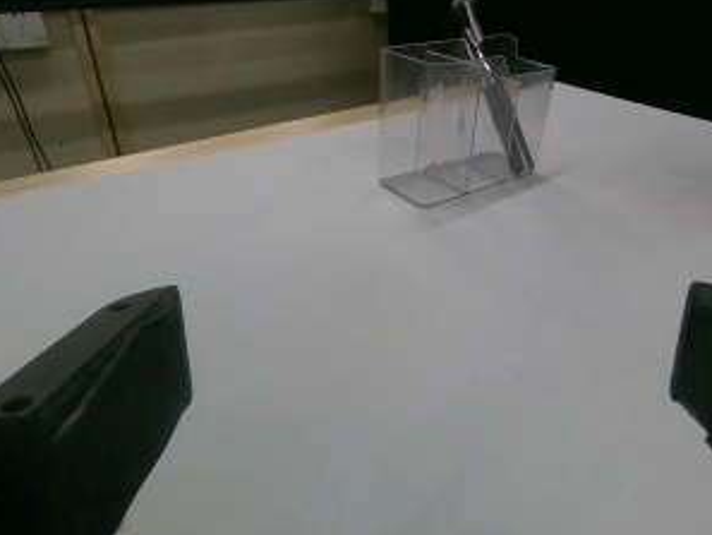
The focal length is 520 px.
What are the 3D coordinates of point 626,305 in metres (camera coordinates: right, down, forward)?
(0.150, 0.021, 0.280)

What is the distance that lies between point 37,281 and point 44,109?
1.223 meters

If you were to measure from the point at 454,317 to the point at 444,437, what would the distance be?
0.257 feet

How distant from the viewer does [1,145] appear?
1.269 m

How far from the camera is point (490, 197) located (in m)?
0.392

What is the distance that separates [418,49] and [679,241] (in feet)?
0.743

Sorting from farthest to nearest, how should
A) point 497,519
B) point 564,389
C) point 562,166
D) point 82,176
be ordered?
point 82,176 → point 562,166 → point 564,389 → point 497,519

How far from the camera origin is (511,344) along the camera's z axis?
0.834 ft

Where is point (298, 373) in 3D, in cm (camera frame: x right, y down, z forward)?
(-2.6, 4.8, 23.8)

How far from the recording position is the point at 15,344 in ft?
0.833

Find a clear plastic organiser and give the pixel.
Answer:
(435, 116)

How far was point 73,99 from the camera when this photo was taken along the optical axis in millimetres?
1332

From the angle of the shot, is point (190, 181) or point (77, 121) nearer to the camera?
point (190, 181)

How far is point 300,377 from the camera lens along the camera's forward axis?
9.26 inches

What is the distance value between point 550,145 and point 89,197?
39.7 centimetres

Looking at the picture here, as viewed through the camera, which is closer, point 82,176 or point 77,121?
point 82,176

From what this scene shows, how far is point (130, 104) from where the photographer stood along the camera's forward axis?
4.677 feet

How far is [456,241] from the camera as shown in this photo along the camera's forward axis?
33.7cm
